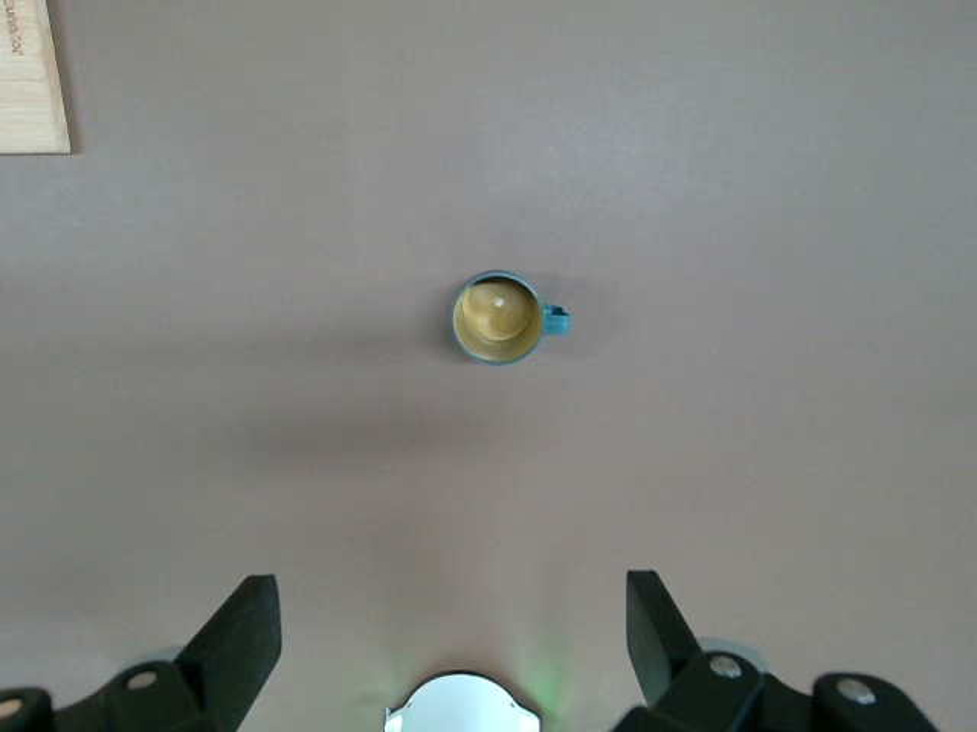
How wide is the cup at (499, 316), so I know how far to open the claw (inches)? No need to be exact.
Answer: I'd say 4 inches.
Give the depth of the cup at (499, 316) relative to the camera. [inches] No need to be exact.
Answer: Roughly 24 inches from the viewpoint.
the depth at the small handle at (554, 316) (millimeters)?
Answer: About 576 millimeters.
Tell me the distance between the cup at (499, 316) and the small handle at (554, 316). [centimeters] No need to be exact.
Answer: About 6 centimeters apart.
